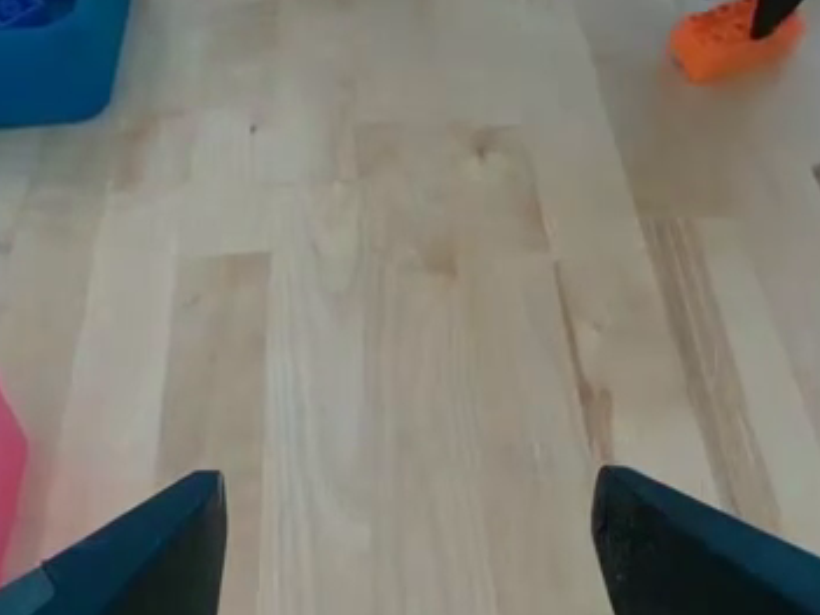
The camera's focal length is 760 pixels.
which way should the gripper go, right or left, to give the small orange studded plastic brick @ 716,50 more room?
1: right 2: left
2
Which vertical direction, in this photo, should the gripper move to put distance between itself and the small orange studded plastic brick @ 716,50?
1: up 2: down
2
